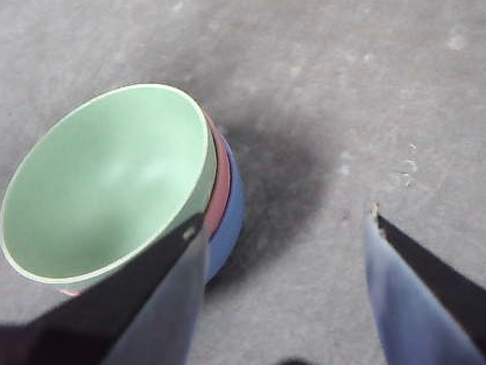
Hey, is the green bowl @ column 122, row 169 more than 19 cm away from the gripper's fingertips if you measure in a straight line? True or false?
True

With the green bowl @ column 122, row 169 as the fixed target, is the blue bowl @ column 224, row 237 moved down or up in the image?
up

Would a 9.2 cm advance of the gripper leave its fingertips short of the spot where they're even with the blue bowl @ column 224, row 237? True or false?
True

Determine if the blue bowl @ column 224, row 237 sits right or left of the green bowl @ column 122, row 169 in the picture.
right

